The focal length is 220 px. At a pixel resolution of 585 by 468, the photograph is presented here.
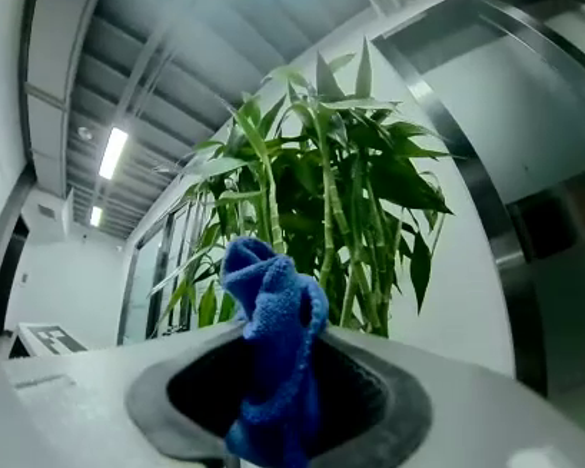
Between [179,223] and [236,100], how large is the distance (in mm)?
1586

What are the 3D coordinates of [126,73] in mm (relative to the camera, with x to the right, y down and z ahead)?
(-1748, -1659, 1565)

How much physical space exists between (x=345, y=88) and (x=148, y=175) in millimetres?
3317

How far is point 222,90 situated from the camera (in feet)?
6.44

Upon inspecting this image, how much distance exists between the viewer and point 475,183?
54.1 centimetres

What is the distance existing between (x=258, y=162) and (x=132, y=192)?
421.8 cm

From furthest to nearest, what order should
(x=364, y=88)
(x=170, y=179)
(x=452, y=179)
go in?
(x=170, y=179) → (x=452, y=179) → (x=364, y=88)

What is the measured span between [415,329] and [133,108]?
315.9cm

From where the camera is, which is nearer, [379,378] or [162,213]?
[379,378]

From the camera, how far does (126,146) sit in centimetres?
243.8

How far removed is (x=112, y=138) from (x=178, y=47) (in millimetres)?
1373

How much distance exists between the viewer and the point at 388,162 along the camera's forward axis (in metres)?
0.41

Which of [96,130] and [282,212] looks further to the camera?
[96,130]

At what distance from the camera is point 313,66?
4.581 feet

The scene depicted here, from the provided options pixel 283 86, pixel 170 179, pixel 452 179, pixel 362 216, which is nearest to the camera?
pixel 362 216

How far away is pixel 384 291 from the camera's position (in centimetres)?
34.2

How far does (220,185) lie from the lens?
40.8 cm

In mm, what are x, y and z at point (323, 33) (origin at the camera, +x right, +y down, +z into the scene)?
(297, -1780, 1471)

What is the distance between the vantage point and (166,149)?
8.664 ft

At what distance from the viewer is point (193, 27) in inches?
51.84

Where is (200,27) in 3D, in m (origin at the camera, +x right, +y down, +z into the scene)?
(-0.800, -1.799, 1.329)

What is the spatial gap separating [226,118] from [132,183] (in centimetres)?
229.9

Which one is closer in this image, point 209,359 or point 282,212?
point 209,359
